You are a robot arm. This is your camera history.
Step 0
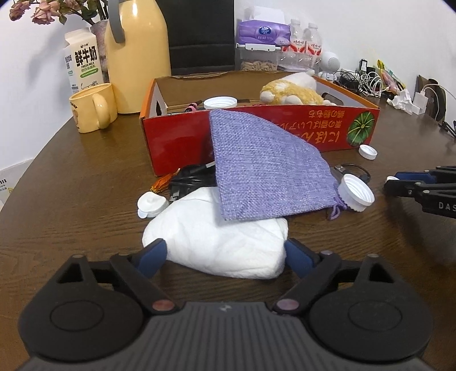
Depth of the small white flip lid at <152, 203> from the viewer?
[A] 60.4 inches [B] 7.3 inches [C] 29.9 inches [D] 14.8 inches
[B]
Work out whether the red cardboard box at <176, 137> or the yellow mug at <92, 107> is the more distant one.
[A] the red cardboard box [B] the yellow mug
[B]
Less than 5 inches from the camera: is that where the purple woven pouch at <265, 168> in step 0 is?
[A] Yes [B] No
[B]
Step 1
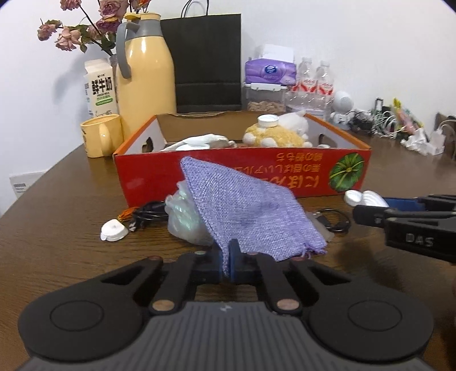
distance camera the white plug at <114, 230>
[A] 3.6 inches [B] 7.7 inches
[B]
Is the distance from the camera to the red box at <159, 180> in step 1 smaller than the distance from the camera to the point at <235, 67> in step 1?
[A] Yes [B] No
[A]
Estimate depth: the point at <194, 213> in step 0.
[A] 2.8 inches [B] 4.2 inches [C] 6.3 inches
[C]
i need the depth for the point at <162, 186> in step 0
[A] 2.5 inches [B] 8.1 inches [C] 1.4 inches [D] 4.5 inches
[B]
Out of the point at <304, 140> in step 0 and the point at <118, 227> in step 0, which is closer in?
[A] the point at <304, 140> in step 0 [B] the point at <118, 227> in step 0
[B]
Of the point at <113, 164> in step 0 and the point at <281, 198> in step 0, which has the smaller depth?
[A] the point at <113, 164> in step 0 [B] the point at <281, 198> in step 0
[B]
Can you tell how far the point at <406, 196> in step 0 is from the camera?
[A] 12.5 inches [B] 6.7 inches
[B]
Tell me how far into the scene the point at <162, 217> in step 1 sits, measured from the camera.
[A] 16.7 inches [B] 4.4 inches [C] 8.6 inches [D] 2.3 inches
[C]
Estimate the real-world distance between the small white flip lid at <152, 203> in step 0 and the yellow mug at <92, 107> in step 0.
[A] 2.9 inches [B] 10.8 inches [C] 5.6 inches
[B]
